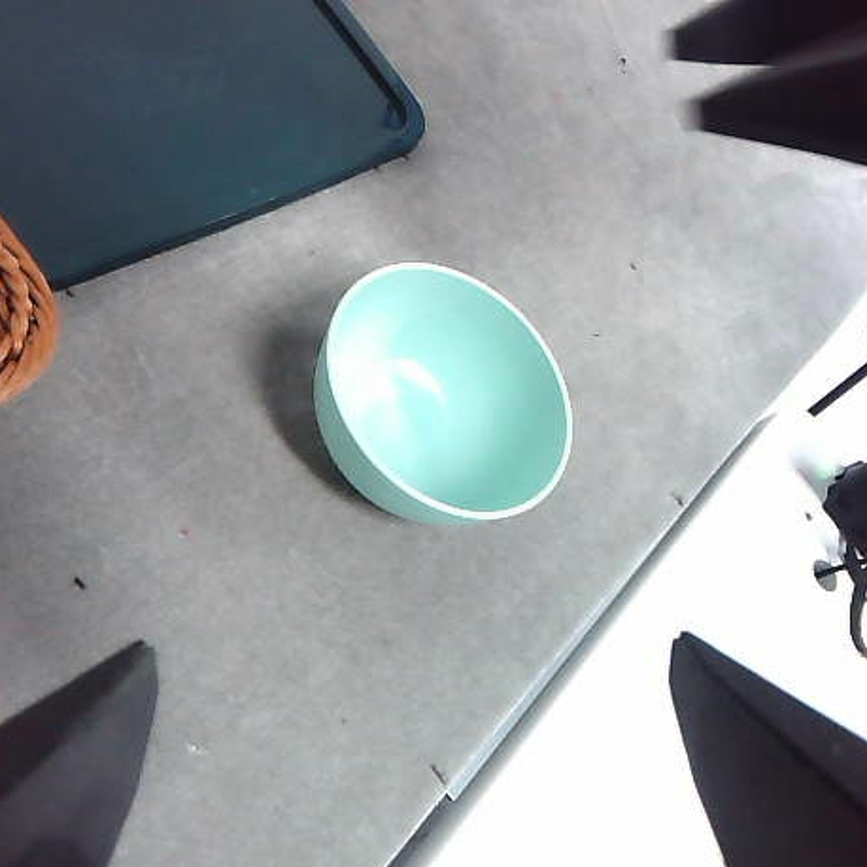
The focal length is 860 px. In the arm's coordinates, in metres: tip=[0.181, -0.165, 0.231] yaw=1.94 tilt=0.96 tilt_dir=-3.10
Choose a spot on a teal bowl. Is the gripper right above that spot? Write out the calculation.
Teal bowl: pixel (442, 401)
Spot straight below the gripper: (153, 837)
Offset right in the image ≈ 0.108 m
Offset up in the image ≈ 0.201 m
Image right, in the arm's axes = (cos(yaw), sin(yaw)) = (cos(1.94), sin(1.94)) = (-0.361, 0.933)
Image up, in the arm's axes = (-sin(yaw), cos(yaw)) = (-0.933, -0.361)
Move = offset right × image right + offset up × image up = 0.108 × (-0.361, 0.933) + 0.201 × (-0.933, -0.361) = (-0.227, 0.028) m
Target = tip + move = (0.181, -0.165) + (-0.227, 0.028) = (-0.046, -0.137) m
Length of the move = √((-0.227)² + 0.028²) = 0.229 m
Lined up (within 0.02 m)? 0.229 ≥ 0.02, so no
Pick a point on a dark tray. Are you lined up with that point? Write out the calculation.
Dark tray: pixel (123, 127)
Spot straight below the gripper: (153, 837)
Offset right in the image ≈ -0.062 m
Offset up in the image ≈ 0.293 m
Image right, in the arm's axes = (cos(yaw), sin(yaw)) = (cos(1.94), sin(1.94)) = (-0.361, 0.933)
Image up, in the arm's axes = (-sin(yaw), cos(yaw)) = (-0.933, -0.361)
Move = offset right × image right + offset up × image up = -0.062 × (-0.361, 0.933) + 0.293 × (-0.933, -0.361) = (-0.251, -0.164) m
Target = tip + move = (0.181, -0.165) + (-0.251, -0.164) = (-0.070, -0.329) m
Length of the move = √((-0.251)² + (-0.164)²) = 0.300 m
Lined up (within 0.02 m)? 0.300 ≥ 0.02, so no
